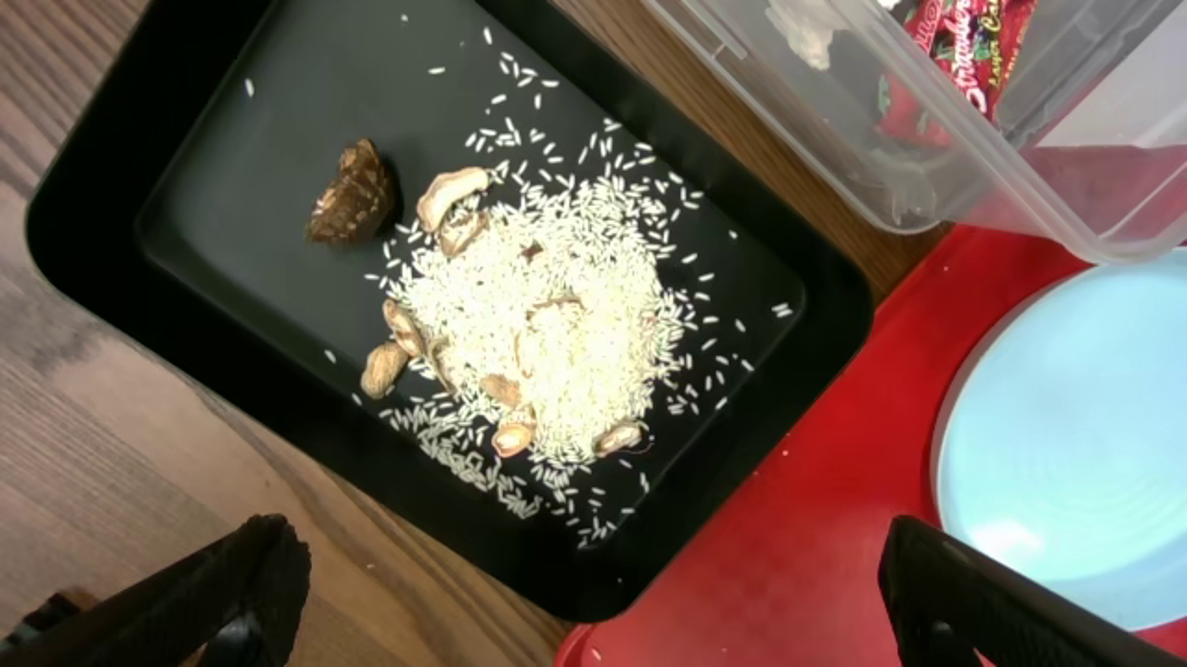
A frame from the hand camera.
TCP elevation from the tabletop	0.17 metres.
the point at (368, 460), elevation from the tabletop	0.02 metres.
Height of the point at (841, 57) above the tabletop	0.02 metres.
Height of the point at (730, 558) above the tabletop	0.00 metres.
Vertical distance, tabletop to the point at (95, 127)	0.03 metres.
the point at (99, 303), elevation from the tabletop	0.03 metres.
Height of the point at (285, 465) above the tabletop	0.00 metres.
